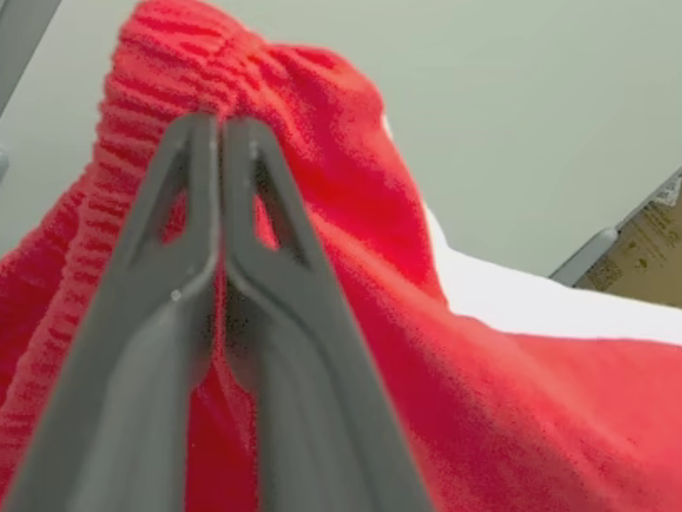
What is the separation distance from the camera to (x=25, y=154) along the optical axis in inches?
23.68

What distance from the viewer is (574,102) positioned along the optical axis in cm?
89.1

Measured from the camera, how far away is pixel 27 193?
2.088ft

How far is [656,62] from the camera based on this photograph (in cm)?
89.4

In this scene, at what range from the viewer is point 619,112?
37.26 inches

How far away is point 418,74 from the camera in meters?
0.74

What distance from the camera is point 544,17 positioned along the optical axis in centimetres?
75.5

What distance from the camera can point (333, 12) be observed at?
634 mm

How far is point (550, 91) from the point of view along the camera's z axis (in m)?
0.86

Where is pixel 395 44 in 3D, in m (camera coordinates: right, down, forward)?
(0.048, -0.182, 0.696)
